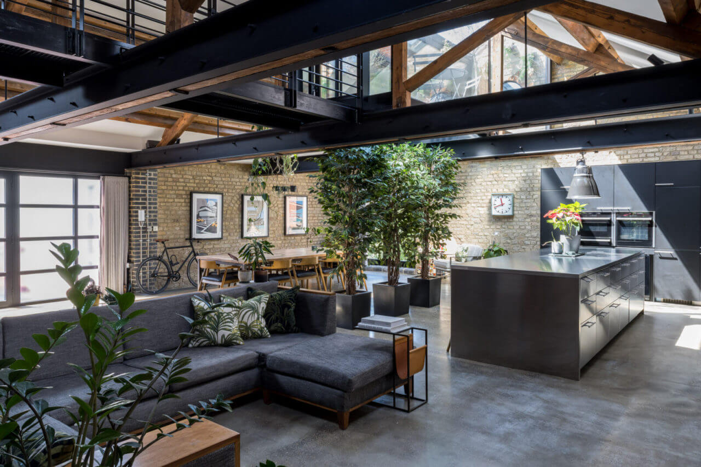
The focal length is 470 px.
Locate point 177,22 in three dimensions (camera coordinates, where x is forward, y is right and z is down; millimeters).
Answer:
(3197, -1163, -1425)

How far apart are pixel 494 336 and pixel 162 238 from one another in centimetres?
742

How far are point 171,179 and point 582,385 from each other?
8.61 m

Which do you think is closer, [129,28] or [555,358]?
[129,28]

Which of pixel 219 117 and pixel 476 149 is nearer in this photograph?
pixel 219 117

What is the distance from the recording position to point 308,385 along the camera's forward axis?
3512 mm

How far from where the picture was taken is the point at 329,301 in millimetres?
4355

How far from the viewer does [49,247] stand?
8336mm

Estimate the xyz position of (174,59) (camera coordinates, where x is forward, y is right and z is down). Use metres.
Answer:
(3.08, -1.14, -1.13)

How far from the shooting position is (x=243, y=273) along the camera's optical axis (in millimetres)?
6352

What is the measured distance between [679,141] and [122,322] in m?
6.39

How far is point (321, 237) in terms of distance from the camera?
13.2m

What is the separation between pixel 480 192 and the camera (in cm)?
1062

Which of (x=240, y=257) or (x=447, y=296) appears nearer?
(x=240, y=257)

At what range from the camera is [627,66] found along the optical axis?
673 cm

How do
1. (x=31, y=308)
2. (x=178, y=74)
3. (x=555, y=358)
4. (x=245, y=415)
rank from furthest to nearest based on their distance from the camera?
1. (x=31, y=308)
2. (x=555, y=358)
3. (x=245, y=415)
4. (x=178, y=74)

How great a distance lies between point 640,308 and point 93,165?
9.55 metres

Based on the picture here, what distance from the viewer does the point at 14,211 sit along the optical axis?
797 cm

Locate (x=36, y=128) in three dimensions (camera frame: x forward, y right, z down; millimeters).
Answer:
(4848, -3206, -1076)

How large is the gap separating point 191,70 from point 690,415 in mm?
4373

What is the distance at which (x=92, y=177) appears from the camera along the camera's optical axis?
8953mm

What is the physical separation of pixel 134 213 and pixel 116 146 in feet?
4.66

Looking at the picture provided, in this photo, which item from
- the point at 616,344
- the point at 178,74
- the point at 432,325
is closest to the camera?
the point at 178,74
